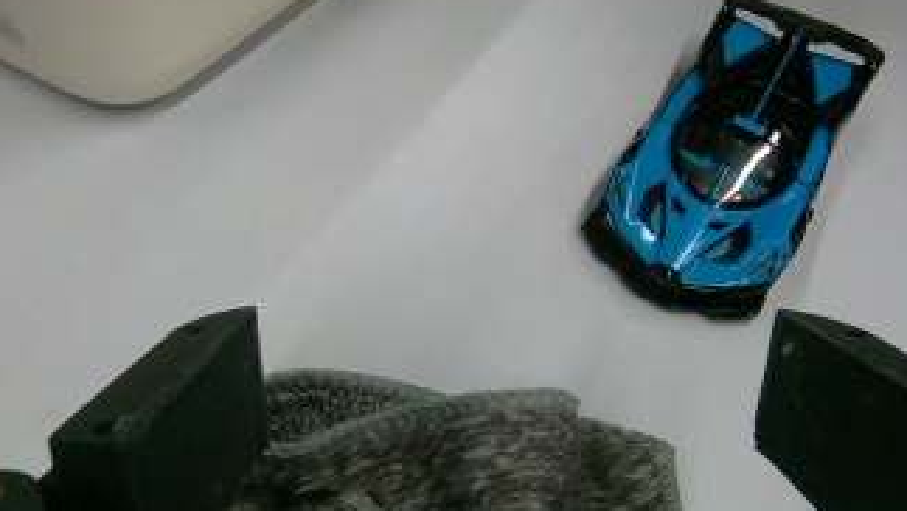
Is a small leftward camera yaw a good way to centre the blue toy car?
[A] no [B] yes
[A] no
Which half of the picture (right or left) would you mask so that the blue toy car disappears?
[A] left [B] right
[B] right
